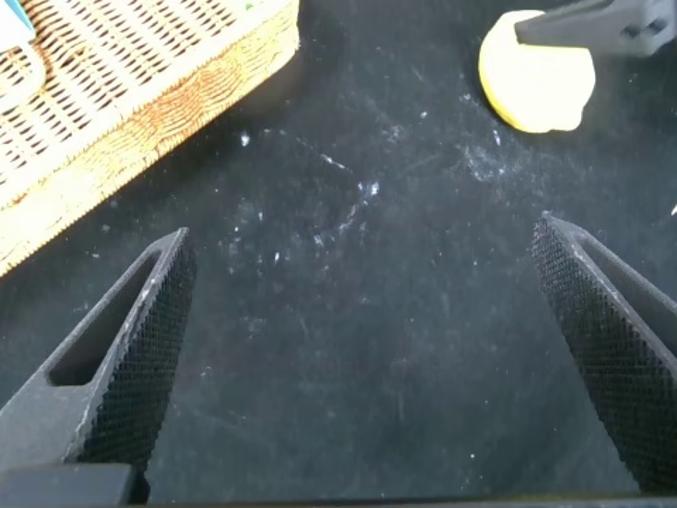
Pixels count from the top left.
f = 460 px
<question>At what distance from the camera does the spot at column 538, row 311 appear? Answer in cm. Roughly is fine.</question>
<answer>31 centimeters.</answer>
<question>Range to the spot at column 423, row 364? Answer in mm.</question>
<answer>289 millimeters.</answer>
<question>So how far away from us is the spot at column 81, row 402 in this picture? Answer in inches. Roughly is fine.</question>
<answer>3 inches.</answer>
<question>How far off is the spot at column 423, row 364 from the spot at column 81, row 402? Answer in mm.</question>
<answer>244 millimeters.</answer>
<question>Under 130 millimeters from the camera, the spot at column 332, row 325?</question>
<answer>No.</answer>
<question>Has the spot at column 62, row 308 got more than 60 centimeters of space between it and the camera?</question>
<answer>No.</answer>
